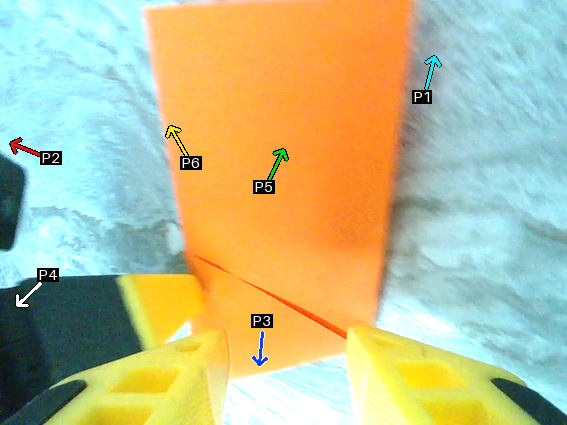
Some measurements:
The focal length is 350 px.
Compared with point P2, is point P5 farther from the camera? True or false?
False.
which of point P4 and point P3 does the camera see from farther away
Point P3.
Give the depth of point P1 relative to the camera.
About 8.0 cm.
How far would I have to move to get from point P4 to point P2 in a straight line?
About 26.3 cm.
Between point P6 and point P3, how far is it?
About 11.3 cm.
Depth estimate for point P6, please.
About 15.1 cm.
